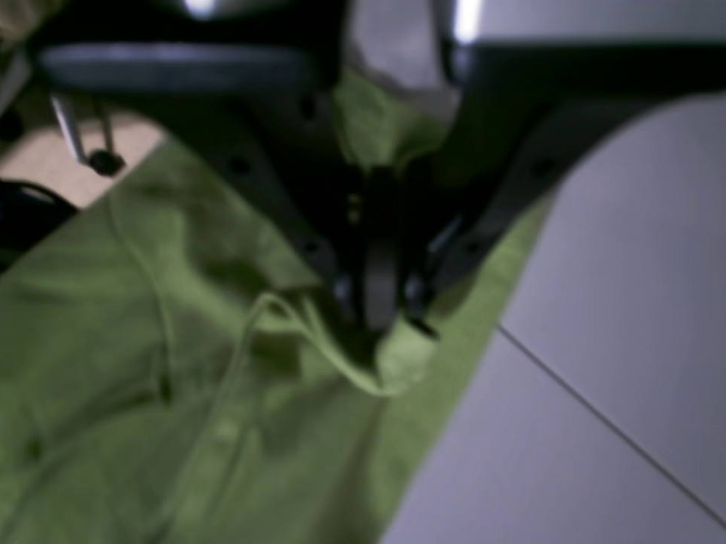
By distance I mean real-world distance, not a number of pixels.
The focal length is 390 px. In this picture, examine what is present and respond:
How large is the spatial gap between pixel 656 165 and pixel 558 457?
0.12 metres

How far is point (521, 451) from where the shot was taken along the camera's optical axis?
0.474 feet

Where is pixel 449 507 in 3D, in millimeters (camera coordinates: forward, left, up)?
(148, -32, -88)

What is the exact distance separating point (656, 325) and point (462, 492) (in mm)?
94

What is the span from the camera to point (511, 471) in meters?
0.14

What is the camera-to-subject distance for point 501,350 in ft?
0.50

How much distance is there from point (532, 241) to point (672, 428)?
7.8cm

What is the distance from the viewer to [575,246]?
150 millimetres

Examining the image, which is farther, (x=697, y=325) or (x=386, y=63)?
(x=386, y=63)

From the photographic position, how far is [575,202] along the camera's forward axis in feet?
0.50

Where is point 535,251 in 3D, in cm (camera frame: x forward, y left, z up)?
(15.4, -7.0, 0.8)

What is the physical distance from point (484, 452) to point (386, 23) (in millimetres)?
196

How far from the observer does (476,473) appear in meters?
0.15

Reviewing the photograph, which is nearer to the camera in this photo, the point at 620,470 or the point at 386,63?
the point at 620,470

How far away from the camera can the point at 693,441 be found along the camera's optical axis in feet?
0.42

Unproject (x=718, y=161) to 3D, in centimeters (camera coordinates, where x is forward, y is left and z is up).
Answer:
(14.1, -13.2, 4.1)

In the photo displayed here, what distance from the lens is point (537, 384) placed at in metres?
0.15

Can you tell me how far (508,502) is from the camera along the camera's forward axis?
0.14m

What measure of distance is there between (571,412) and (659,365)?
1.35 inches

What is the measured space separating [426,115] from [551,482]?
15.3 centimetres
